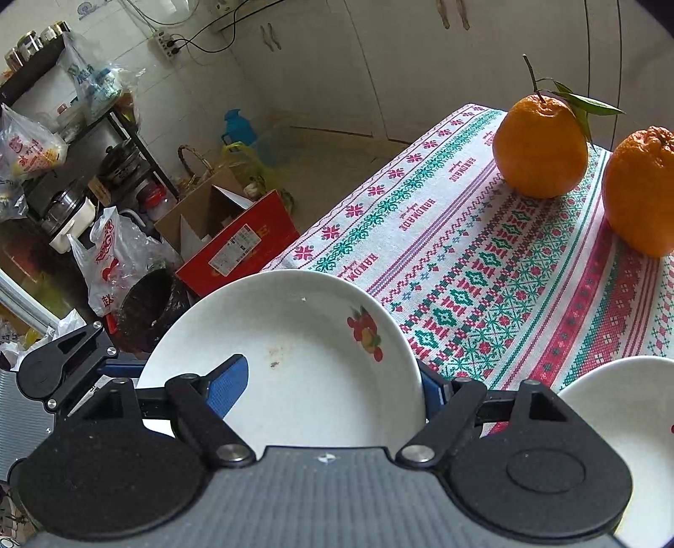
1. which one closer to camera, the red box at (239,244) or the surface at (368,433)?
the surface at (368,433)
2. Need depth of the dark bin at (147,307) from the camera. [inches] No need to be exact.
35 inches
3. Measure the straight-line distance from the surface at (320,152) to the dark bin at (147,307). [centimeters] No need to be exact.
108 centimeters
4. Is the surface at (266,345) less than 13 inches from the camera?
yes
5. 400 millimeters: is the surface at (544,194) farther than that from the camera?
no
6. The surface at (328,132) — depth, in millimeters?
1359 millimeters
